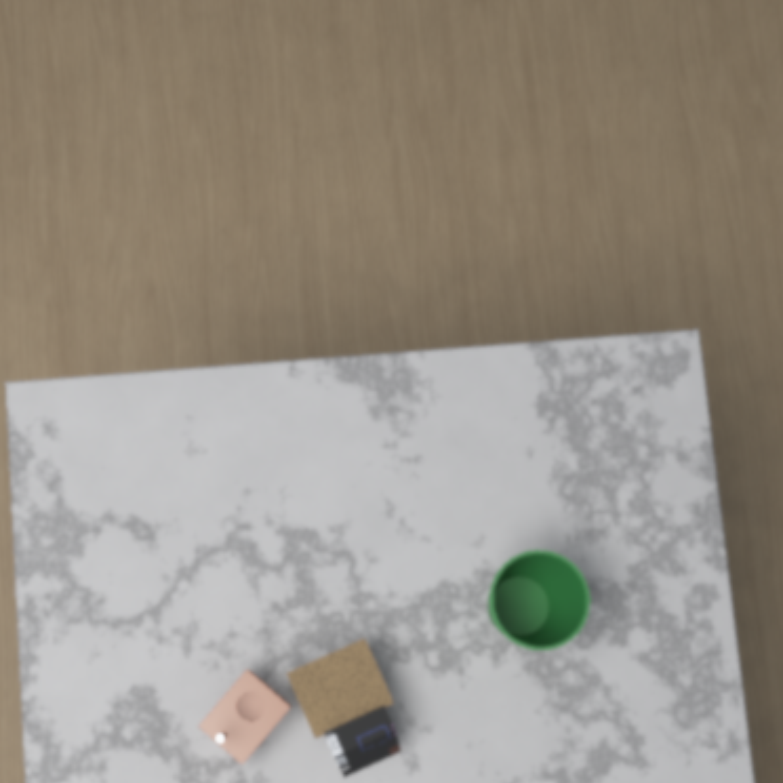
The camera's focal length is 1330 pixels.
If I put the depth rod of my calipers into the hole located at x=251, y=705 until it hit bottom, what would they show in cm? 1.3
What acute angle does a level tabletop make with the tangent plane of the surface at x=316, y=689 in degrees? 0
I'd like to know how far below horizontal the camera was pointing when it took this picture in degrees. 77
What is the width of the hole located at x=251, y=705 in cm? 2.5
